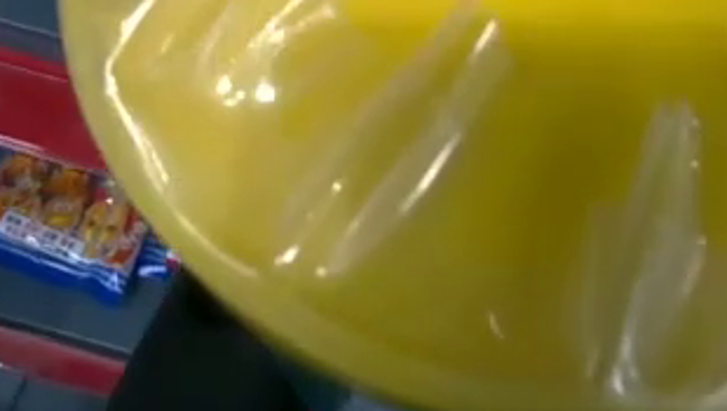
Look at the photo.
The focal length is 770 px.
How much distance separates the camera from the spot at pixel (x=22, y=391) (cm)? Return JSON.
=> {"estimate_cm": 100.3}
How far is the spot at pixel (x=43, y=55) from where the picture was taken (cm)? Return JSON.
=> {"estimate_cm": 27.7}
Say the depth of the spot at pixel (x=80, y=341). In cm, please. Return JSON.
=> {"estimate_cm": 64.1}
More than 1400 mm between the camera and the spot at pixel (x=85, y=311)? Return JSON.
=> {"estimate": false}
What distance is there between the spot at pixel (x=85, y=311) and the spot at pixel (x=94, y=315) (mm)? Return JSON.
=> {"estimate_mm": 9}
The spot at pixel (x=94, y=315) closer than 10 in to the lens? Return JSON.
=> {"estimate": false}
